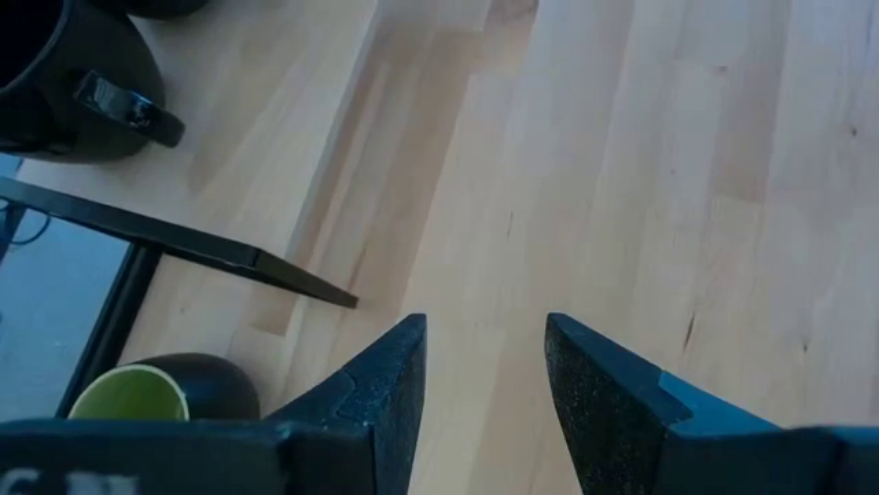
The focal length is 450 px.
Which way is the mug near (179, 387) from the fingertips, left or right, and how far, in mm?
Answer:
left: 183 mm
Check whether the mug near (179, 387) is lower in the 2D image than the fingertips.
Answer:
yes
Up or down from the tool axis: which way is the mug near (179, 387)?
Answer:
down
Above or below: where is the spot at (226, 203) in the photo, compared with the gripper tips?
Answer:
above
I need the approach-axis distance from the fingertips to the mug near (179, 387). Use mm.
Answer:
about 143 mm
